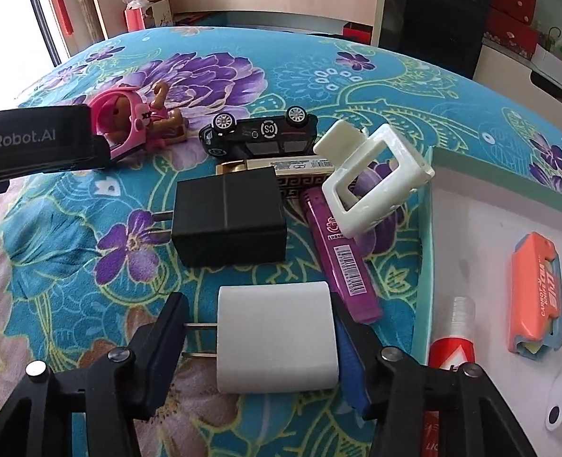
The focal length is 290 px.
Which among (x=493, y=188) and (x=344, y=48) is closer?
(x=493, y=188)

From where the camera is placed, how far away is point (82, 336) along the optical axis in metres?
0.109

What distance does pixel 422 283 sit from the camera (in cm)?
11.8

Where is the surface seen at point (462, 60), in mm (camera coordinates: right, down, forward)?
(751, -657, 854)

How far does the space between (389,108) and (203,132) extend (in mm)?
159

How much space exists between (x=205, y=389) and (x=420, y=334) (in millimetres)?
90

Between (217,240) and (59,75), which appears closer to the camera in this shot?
(217,240)

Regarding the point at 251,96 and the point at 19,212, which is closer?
the point at 19,212

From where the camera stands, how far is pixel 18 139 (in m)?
0.063

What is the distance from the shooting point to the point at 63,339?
0.106m

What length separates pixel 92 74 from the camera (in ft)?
0.926

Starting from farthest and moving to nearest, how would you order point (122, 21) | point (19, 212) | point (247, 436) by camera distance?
point (122, 21) > point (19, 212) > point (247, 436)

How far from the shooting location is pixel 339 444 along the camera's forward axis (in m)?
0.091

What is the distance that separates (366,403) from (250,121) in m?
0.150

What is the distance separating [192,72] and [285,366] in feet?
0.938

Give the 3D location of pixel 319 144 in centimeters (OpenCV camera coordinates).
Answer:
(1.9, -4.1, 13.8)

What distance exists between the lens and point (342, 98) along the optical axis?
8.94 inches

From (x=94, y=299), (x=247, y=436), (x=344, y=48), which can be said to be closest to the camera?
(x=247, y=436)

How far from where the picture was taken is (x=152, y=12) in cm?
94.3

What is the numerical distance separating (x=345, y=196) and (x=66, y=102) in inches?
11.92

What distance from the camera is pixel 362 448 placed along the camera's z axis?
9.0 cm

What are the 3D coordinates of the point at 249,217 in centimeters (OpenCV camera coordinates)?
(-1.3, -0.5, 12.4)

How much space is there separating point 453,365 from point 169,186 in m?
0.177
